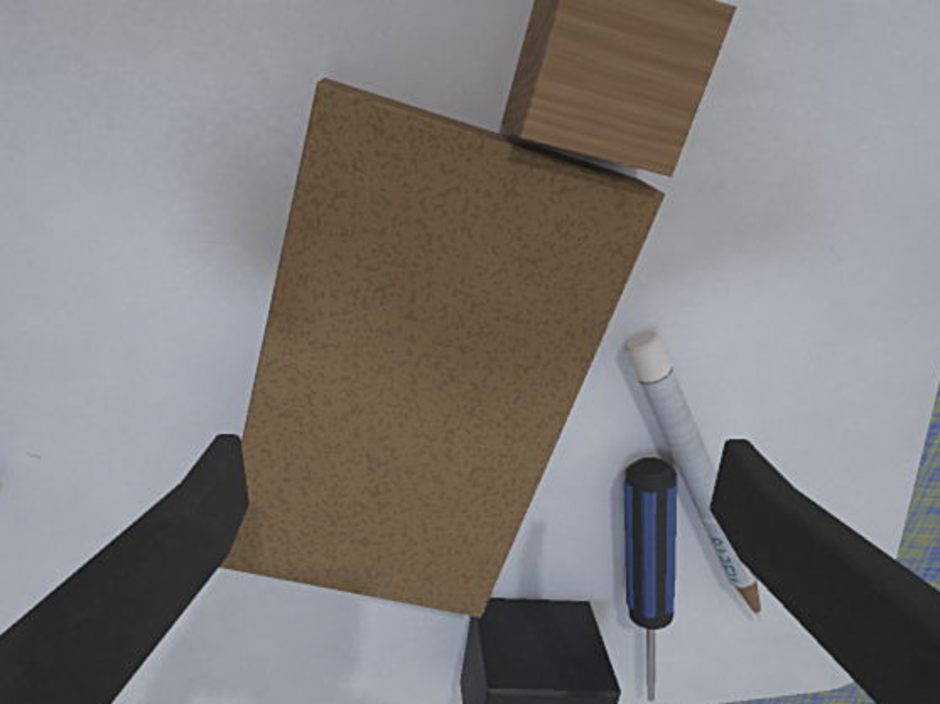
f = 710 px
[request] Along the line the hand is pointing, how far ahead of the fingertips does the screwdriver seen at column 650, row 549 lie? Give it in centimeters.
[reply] 8 centimeters
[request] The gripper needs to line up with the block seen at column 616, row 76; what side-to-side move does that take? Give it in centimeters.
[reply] 3 centimeters right
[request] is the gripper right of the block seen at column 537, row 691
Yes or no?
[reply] No
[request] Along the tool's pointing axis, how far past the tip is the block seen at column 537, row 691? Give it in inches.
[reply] 2 inches
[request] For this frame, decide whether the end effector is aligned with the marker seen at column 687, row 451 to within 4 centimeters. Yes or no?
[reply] No
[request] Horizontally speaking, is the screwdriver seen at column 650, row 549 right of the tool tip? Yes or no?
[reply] Yes
